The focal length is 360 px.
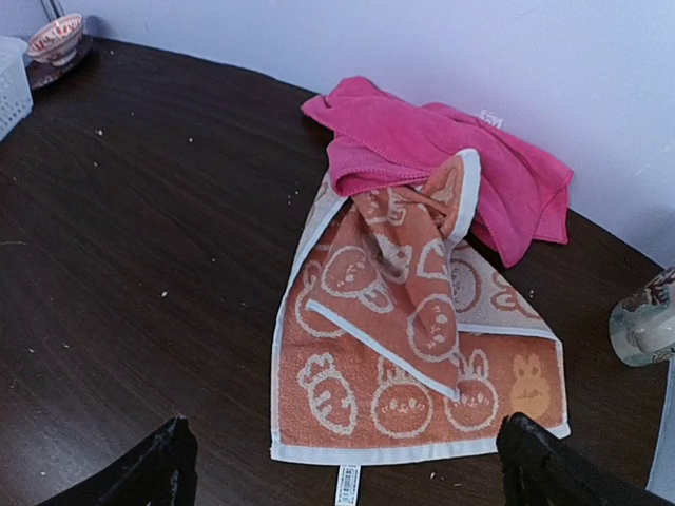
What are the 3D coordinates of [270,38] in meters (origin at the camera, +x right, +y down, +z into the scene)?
(-0.085, -0.251, 0.366)

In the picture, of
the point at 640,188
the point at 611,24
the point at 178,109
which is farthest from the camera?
the point at 178,109

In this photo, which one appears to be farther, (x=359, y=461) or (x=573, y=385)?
(x=573, y=385)

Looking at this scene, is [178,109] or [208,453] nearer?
[208,453]

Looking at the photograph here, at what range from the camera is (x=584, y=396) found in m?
0.26

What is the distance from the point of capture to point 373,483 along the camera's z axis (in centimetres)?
22.9

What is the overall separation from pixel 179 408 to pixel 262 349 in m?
0.08

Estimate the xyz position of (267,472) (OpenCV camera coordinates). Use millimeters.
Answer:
(-56, 165, 227)

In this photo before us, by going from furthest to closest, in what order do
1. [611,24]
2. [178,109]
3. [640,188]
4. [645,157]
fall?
[178,109], [640,188], [645,157], [611,24]

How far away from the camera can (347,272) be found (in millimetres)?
262

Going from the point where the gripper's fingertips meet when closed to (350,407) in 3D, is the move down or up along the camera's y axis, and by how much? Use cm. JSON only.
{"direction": "down", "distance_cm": 6.4}

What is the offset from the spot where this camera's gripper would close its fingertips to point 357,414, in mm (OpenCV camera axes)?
(9, 69, 159)

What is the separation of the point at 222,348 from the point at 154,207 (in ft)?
0.52

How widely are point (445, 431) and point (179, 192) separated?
32.4 cm

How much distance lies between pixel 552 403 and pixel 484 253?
0.507 ft

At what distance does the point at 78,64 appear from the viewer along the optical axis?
433 millimetres

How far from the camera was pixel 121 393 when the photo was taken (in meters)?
0.24

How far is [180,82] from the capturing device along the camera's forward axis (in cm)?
40.6

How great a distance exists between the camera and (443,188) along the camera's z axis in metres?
0.28

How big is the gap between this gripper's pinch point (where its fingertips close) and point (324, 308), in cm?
15.9

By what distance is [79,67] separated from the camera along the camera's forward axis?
429 millimetres

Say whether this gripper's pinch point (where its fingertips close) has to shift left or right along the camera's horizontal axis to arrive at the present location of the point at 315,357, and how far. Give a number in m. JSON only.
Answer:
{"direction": "left", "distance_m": 0.022}

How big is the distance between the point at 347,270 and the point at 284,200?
108mm

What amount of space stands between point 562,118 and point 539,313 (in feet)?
0.62

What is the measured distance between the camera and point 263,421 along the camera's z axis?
24.4 cm

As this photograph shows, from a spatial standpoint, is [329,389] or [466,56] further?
[466,56]

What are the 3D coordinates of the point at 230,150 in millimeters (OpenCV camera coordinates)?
(-119, -106, 356)
